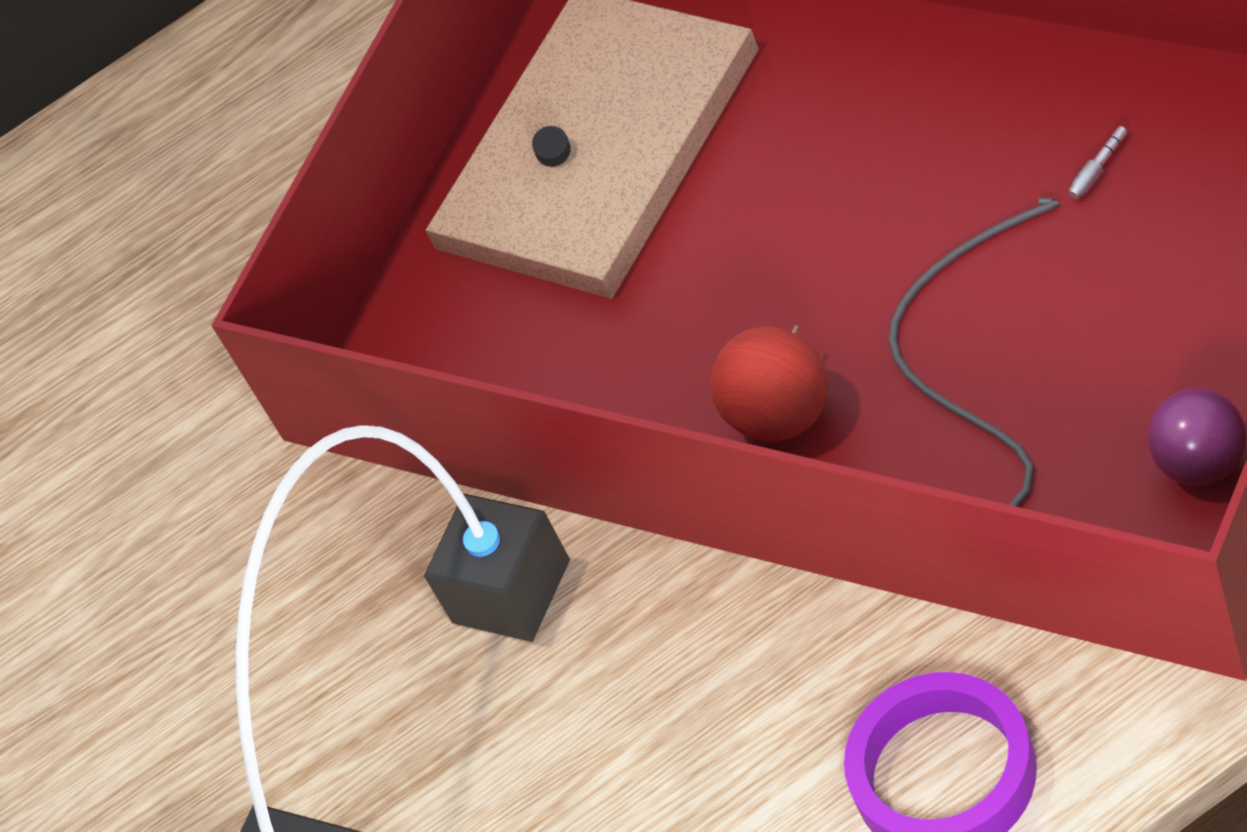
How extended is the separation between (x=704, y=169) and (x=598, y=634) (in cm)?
32.2

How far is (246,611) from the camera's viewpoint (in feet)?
5.642

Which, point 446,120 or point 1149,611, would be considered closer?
point 1149,611

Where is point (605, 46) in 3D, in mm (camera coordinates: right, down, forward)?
(-11, -228, 2137)

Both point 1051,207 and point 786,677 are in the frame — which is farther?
point 1051,207

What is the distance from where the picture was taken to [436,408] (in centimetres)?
193.4

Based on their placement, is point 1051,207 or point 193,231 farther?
point 193,231

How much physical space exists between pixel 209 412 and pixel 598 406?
9.78 inches

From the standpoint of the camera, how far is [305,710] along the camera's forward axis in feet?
6.395

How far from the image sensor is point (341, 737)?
193.3cm

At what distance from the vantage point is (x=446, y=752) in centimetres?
190.8

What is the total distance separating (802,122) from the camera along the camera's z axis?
2088 millimetres

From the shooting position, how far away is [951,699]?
1.826 metres

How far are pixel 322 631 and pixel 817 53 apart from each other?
472 mm

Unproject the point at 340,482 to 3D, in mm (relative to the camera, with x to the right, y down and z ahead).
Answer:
(-166, 39, 2033)

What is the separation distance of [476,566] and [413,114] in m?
0.339

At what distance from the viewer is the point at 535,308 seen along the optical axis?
6.768ft
